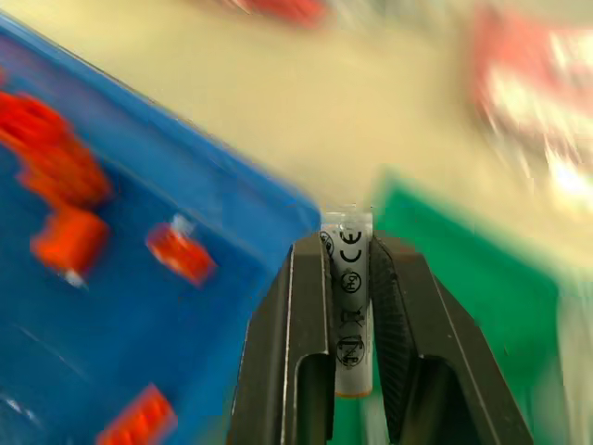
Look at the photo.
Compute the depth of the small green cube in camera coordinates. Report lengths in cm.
no small green cube in view
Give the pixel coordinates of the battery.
[348, 306]
